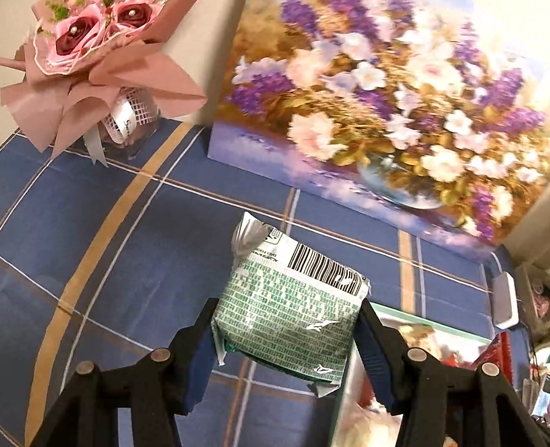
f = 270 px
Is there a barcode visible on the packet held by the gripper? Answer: Yes, there is.
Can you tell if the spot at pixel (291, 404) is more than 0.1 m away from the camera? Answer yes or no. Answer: yes
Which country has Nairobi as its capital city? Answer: Kenya
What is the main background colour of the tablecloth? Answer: Dark blue
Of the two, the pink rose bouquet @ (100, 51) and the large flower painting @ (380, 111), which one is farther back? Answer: the large flower painting
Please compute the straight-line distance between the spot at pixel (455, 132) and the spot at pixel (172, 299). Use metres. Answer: 0.446 m
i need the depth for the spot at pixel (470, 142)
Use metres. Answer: 0.312 m
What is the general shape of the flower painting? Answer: Rectangular
